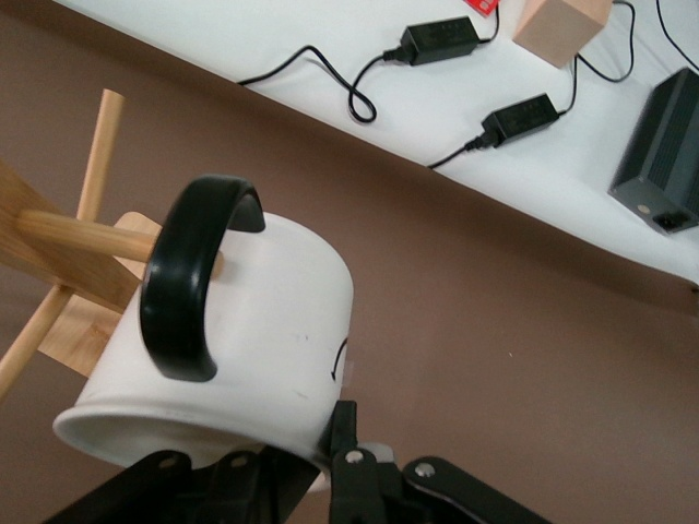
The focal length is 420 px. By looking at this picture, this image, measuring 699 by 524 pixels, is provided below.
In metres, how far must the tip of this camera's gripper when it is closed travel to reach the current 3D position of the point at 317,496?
0.321

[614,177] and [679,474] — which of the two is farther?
[614,177]

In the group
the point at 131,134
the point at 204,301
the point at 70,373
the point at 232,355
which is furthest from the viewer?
the point at 131,134

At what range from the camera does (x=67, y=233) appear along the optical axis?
0.475 feet

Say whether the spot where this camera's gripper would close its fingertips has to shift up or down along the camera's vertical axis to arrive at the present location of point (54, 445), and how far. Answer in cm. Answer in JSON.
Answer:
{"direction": "down", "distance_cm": 10.3}

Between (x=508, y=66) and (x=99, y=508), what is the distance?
721mm

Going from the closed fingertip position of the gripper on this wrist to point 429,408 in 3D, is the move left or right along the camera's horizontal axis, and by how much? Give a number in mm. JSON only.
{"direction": "right", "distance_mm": 98}

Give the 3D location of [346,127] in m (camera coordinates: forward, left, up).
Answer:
(0.551, 0.008, 0.182)

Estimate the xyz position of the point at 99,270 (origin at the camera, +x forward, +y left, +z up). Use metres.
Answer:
(0.224, 0.135, -0.002)

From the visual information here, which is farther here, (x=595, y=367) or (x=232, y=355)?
(x=595, y=367)

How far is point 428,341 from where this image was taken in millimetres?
503

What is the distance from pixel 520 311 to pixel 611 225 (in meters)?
0.221

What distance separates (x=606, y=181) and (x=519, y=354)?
0.320m

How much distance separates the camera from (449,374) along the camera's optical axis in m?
0.499

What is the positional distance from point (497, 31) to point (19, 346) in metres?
0.719

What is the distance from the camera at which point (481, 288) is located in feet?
1.756

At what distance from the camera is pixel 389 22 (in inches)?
23.84

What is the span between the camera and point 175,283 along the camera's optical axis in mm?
92

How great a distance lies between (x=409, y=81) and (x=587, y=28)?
0.873ft

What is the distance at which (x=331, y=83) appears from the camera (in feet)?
1.837

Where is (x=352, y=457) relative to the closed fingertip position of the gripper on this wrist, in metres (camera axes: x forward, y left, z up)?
(-0.047, -0.010, 0.009)

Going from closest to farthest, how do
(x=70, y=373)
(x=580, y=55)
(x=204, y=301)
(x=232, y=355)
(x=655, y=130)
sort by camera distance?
1. (x=204, y=301)
2. (x=232, y=355)
3. (x=70, y=373)
4. (x=655, y=130)
5. (x=580, y=55)

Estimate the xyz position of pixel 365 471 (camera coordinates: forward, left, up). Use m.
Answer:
(0.111, -0.003, -0.054)

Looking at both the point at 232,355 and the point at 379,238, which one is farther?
the point at 379,238

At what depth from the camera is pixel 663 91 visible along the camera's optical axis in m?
0.673

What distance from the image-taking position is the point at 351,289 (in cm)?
16.9

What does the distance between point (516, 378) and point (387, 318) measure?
0.591 feet
